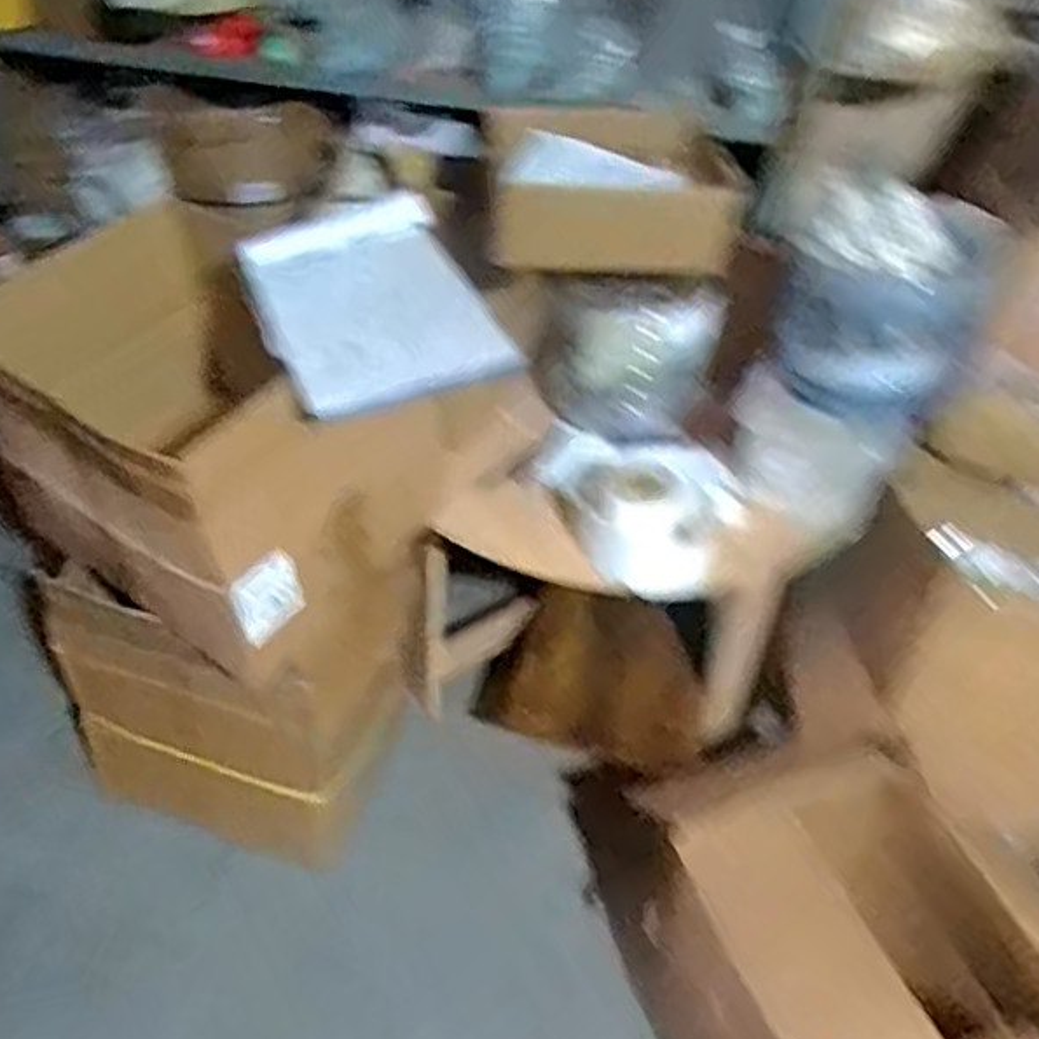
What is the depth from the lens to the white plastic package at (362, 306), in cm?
107.2
